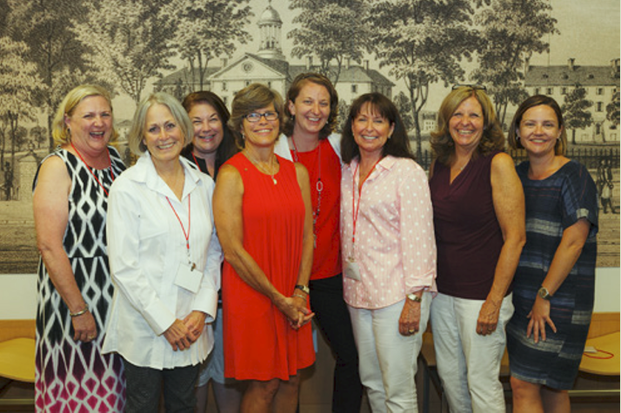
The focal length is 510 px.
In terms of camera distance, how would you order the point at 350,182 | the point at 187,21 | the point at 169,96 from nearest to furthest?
the point at 169,96, the point at 350,182, the point at 187,21

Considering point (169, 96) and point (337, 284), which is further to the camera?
point (337, 284)

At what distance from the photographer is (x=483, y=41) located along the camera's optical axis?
143 inches

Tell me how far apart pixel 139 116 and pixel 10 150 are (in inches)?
73.6

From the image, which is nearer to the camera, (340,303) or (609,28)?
(340,303)

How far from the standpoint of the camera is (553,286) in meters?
2.54

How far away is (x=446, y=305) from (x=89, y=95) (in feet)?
6.90

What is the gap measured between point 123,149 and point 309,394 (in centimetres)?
227

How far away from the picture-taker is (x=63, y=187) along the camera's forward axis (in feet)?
7.80

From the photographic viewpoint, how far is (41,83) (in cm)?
353

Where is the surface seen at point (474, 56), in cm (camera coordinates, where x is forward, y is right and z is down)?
(366, 118, -109)

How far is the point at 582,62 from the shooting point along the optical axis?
3729 mm

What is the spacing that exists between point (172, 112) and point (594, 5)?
3.19 metres

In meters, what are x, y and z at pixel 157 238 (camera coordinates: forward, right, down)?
(2.16, -0.65, 0.14)

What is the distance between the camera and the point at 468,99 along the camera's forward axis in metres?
2.60

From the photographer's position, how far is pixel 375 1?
3566 mm

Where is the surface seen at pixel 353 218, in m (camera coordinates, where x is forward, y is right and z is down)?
(2.62, 0.22, 0.06)

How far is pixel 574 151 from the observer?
12.4 feet

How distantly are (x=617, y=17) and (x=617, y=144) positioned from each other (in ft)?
3.03

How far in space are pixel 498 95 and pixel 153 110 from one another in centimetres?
256

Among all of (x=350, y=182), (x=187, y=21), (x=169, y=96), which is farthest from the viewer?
(x=187, y=21)

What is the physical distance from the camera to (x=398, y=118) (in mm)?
2648

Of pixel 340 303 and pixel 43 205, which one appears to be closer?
pixel 43 205
